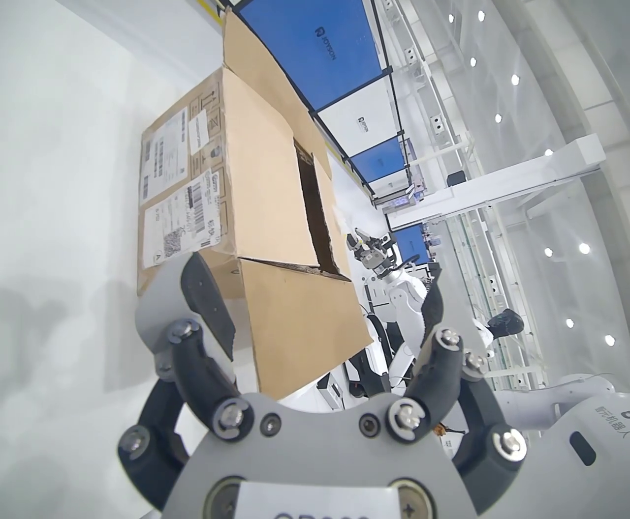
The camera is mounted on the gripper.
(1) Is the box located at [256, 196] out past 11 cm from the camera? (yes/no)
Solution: Yes
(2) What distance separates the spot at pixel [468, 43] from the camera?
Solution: 493.2 cm
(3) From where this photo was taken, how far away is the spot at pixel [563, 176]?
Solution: 409.2 cm
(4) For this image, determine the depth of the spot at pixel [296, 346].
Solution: 22.7 cm
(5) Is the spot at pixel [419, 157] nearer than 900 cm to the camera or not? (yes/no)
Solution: Yes
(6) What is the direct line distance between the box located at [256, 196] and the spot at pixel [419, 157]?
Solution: 634.1 cm
